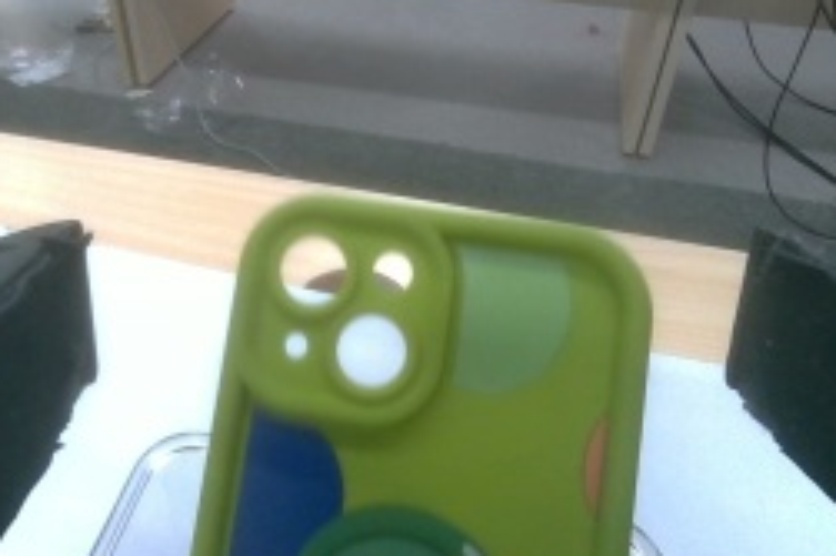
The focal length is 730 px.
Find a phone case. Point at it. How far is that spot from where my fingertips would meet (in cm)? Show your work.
Where the fingertips would meet: pixel (400, 246), depth ≈ 11.2 cm
Phone case: pixel (427, 434), depth ≈ 13.8 cm
Forward = object depth − fingertip depth = 13.8 − 11.2 = 2.6 cm
Right of the fingertips ≈ 0.7 cm
Down from the fingertips ≈ 3.8 cm
Straight-line distance = √(forward² + right² + down²) = √(2.6² + 0.7² + 3.8²) = 4.7 cm
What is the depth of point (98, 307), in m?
0.285
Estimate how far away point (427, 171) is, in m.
1.511
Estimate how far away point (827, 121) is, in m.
1.667
